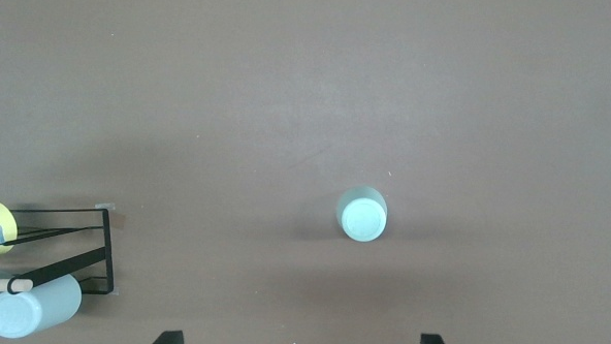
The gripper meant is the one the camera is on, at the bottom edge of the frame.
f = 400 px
Along where the gripper points, the separation between its tips and the light blue cup located at <361, 207> is 33.6 cm.
With the gripper as reference, the light blue cup located at <361, 207> sits to the right.
On the wrist cam picture, the light blue cup located at <361, 207> is away from where the fingers aim, vertically, by 0.9 cm up.
